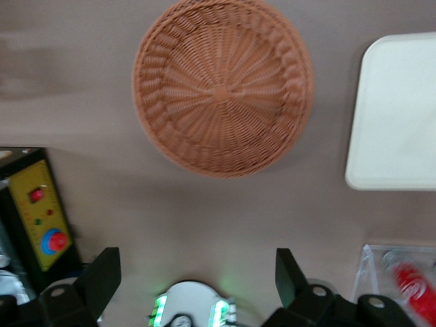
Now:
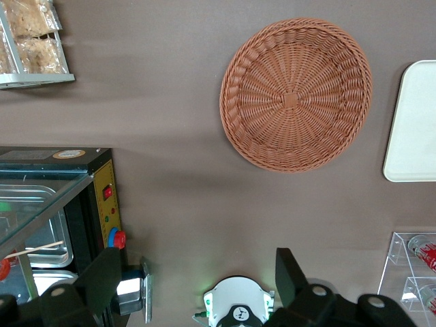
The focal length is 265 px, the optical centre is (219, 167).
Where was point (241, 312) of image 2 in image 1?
[182, 322]
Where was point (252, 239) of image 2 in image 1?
[202, 244]
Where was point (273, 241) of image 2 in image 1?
[226, 248]
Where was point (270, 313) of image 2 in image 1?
[228, 320]
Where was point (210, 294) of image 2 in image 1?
[165, 297]
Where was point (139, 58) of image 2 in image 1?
[55, 51]
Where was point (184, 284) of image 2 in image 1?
[140, 284]
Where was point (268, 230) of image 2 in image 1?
[217, 236]
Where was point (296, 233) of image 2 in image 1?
[249, 240]
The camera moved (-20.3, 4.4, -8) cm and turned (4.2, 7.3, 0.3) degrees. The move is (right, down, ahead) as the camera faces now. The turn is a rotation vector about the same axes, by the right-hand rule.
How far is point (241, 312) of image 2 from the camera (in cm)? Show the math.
In image 1: (182, 322)
Lens distortion: small
Corrected for the turn = (182, 322) rotated by (-4.2, -7.3, -0.3) degrees = (145, 354)
Parallax in x = 145 - 241 = -96 px
Pixels from centre = 145 - 219 = -74 px
Depth = (focal length * move right - pixels from centre * move ahead) / parallax = (265 * (-20.3) - (-74) * (-8)) / (-96) = (-5379.5 - 592) / (-96) = -5971.5 / (-96) = 62.2 cm
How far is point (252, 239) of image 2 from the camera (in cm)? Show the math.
In image 1: (202, 244)
Lens distortion: small
Corrected for the turn = (202, 244) rotated by (-4.2, -7.3, -0.3) degrees = (167, 267)
Parallax in x = 167 - 252 = -85 px
Pixels from centre = 167 - 219 = -52 px
Depth = (focal length * move right - pixels from centre * move ahead) / parallax = (265 * (-20.3) - (-52) * (-8)) / (-85) = (-5379.5 - 416) / (-85) = -5795.5 / (-85) = 68.2 cm
